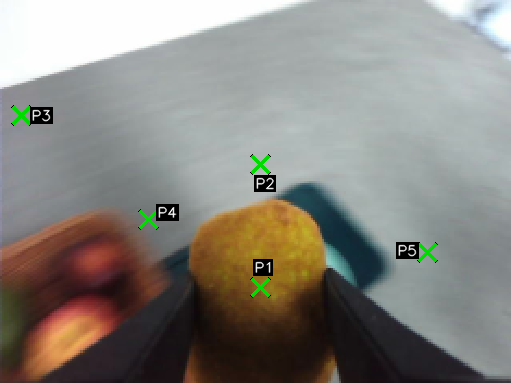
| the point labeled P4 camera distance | 45.7 centimetres. |
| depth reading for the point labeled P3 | 51.2 centimetres. |
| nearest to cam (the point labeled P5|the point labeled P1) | The point labeled P1. |
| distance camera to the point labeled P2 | 53.3 centimetres. |
